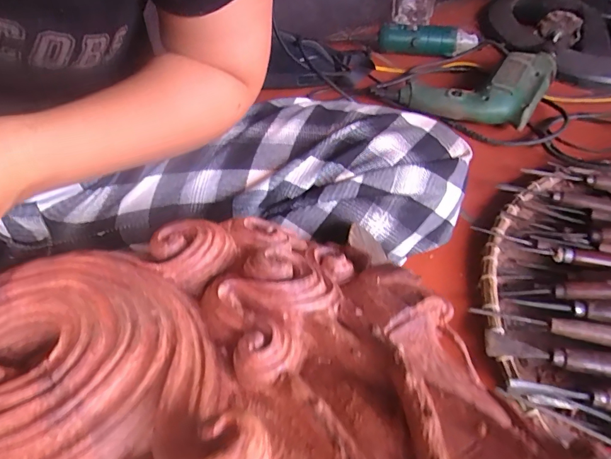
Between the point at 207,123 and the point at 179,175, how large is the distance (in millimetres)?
107

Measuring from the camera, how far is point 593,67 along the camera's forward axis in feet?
2.156

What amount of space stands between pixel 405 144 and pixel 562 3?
63.3 cm

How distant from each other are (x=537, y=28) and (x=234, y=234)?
754 mm

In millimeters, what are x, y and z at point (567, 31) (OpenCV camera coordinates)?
(445, -335, 710)

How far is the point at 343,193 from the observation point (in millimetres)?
382

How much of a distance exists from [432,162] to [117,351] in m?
0.323

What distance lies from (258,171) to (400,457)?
0.950 feet

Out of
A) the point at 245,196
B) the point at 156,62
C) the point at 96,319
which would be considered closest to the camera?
the point at 96,319

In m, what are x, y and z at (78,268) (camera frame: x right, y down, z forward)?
(-0.109, 0.019, 0.201)

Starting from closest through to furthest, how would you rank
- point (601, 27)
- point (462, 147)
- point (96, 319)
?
point (96, 319), point (462, 147), point (601, 27)

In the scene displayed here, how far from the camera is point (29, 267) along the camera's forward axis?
203 mm

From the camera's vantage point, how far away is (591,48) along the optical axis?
0.704 metres

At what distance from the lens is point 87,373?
0.160m

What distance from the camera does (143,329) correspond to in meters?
0.176

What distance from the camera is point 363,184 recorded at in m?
0.377

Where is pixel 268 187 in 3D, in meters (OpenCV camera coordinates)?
(-0.034, -0.038, 0.376)

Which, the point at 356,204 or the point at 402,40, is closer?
the point at 356,204

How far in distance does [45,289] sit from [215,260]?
7.9 cm

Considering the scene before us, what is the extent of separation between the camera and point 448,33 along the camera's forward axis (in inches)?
28.88

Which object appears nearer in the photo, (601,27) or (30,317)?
(30,317)

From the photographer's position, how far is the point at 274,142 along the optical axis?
39.9 cm

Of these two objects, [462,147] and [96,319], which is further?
[462,147]
